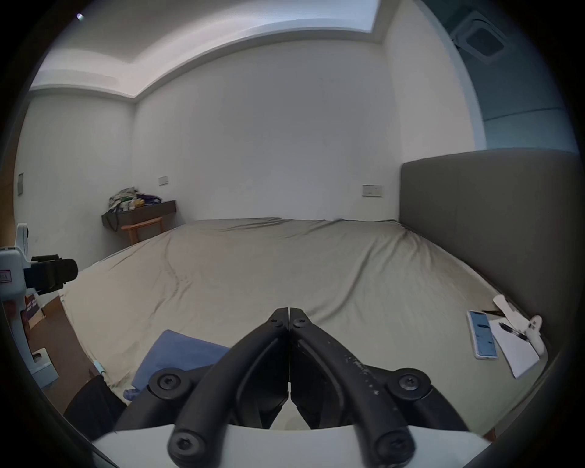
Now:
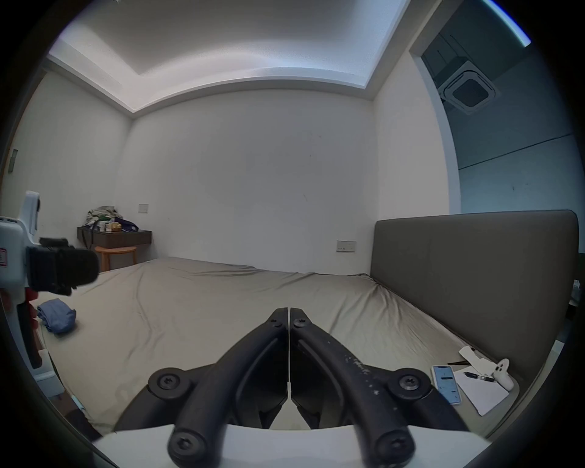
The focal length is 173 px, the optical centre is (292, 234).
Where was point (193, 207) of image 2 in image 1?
[212, 169]
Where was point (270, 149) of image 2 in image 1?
[282, 100]
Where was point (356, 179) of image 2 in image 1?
[377, 121]
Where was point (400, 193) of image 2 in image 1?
[423, 132]
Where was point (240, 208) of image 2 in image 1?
[260, 162]
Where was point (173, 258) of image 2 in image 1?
[199, 222]
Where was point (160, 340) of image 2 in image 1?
[186, 292]
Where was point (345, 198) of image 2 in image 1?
[367, 140]
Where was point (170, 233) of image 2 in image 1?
[193, 199]
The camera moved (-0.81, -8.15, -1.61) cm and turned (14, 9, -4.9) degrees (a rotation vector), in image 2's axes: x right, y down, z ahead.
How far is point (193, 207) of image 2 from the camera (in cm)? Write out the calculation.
Same point in image 1: (212, 169)
Lens distortion: too large to triangulate
Estimated depth ≈ 148.2 cm
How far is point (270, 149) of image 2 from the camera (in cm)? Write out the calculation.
Same point in image 1: (282, 100)
Lens distortion: too large to triangulate
Estimated depth ≈ 145.6 cm
